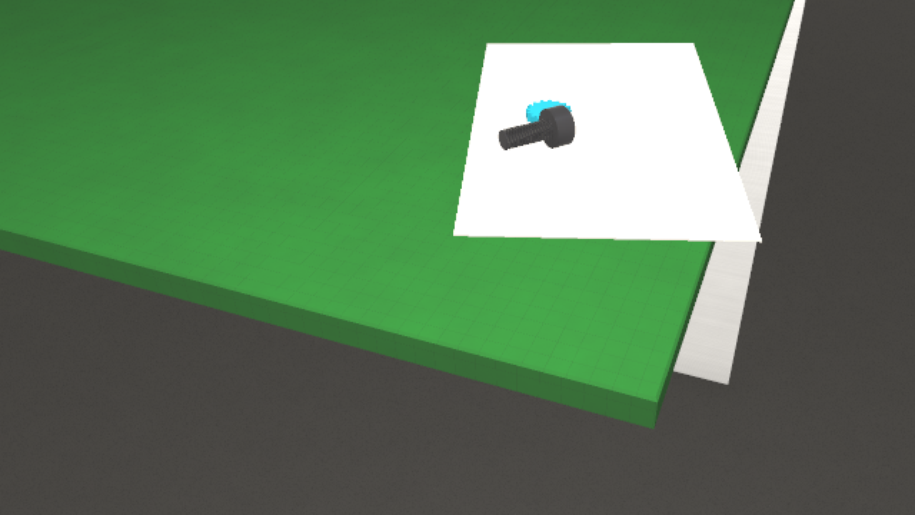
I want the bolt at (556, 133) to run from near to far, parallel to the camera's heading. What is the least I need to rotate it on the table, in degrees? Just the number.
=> 68
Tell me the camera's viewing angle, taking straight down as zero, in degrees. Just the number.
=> 54
